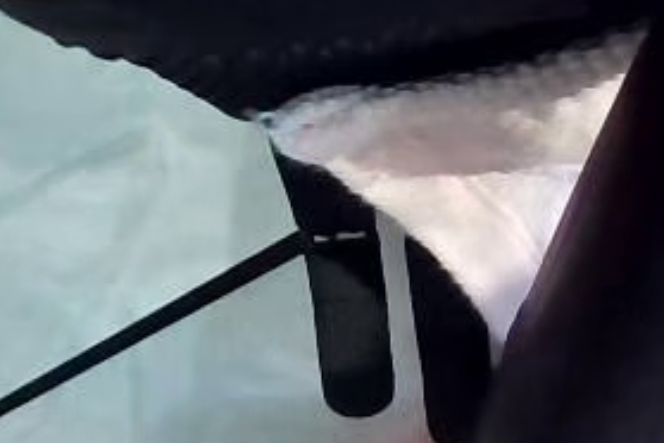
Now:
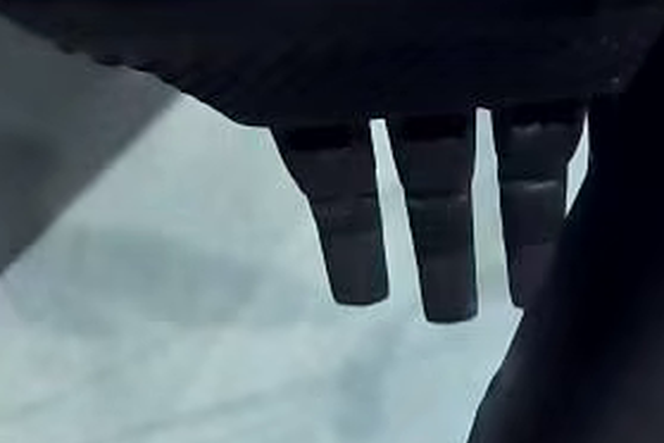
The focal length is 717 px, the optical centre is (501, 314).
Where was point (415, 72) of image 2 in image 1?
on the gripper
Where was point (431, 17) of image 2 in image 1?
on the gripper
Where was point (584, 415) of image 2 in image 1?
on the gripper
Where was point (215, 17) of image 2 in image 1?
on the gripper
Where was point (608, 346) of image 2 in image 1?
on the gripper
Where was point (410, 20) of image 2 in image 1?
on the gripper
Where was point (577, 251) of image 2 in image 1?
on the gripper
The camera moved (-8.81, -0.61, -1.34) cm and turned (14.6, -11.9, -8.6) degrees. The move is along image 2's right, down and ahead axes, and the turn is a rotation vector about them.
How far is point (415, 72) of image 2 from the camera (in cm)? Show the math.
In image 1: it moves with the camera, so can't triangulate
Estimated depth ≈ 7.4 cm
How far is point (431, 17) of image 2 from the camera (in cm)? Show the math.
In image 1: it moves with the camera, so can't triangulate
Estimated depth ≈ 6.2 cm
